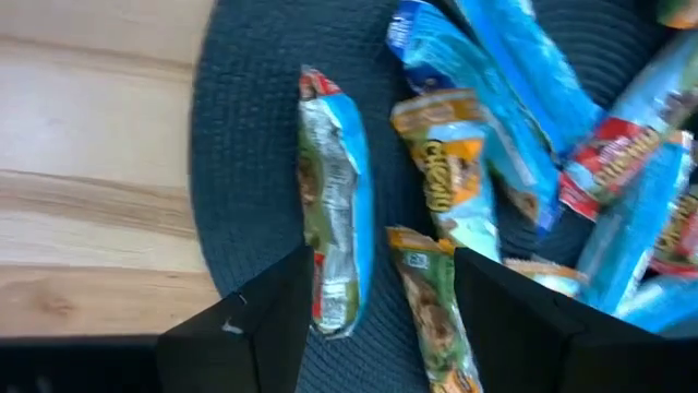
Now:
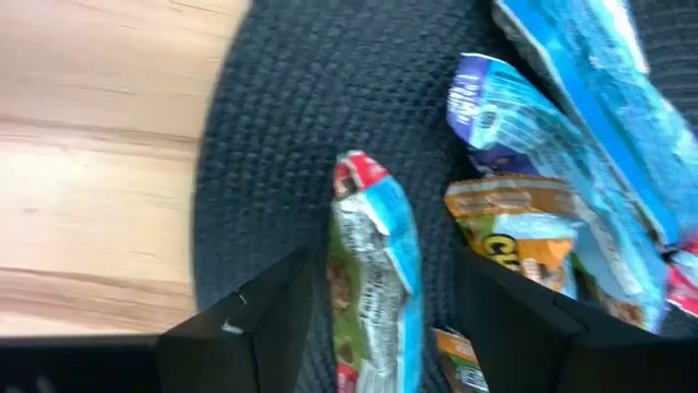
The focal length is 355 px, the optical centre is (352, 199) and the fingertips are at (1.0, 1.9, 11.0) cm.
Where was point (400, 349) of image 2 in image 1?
[354, 225]
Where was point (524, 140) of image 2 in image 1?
[444, 62]
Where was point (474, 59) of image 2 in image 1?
[408, 3]
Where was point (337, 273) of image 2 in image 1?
[305, 173]
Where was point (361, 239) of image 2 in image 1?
[322, 133]
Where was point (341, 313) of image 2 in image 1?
[309, 206]
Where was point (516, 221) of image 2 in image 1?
[442, 128]
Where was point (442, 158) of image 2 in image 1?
[387, 85]
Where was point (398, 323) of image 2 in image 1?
[351, 203]
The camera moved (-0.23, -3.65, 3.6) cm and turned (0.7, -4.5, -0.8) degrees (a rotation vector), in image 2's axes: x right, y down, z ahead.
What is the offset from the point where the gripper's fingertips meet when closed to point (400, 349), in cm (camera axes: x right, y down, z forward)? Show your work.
Match in image 1: (354, 225)
Lens distortion: small
Without the rotation = (354, 225) rotated by (-0.7, 4.5, 0.8) degrees = (382, 230)
Disparity in y = 230 - 349 = -119 px
Pixels from centre = 230 - 199 = 31 px
Depth = (focal length * move down - pixels from centre * move ahead) / disparity = (355 * (-3.65) - 31 * 3.6) / (-119) = (-1295.75 - 111.6) / (-119) = -1407.35 / (-119) = 11.8 cm
Right of the camera = (x - centre x) * depth / focal length = (400 - 352) * 11.8 / 355 = 1.6 cm
Down from the camera = (y - centre y) * depth / focal length = (349 - 199) * 11.8 / 355 = 5.0 cm
From the fingertips = (right, down, depth) - fingertips = (1.6, 5.0, 11.8) - (1.0, 1.9, 11.0) = (0.6, 3.1, 0.8) cm
Is that point where the fingertips would close? no
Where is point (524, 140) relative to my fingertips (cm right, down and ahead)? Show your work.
Match in image 1: (444, 62)
Lens distortion: small
Without the rotation = (444, 62) rotated by (-0.7, 4.5, 0.8) degrees = (476, 65)
Disparity in y = 65 - 140 = -75 px
Pixels from centre = 65 - 199 = -134 px
Depth = (focal length * move down - pixels from centre * move ahead) / disparity = (355 * (-3.65) - (-134) * 3.6) / (-75) = (-1295.75 - (-482.4)) / (-75) = -813.35 / (-75) = 10.8 cm
Right of the camera = (x - centre x) * depth / focal length = (524 - 352) * 10.8 / 355 = 5.2 cm
Down from the camera = (y - centre y) * depth / focal length = (140 - 199) * 10.8 / 355 = -1.8 cm
From the fingertips = (right, down, depth) - fingertips = (5.2, -1.8, 10.8) - (1.0, 1.9, 11.0) = (4.2, -3.7, -0.2) cm
Is that point where the fingertips would close? no
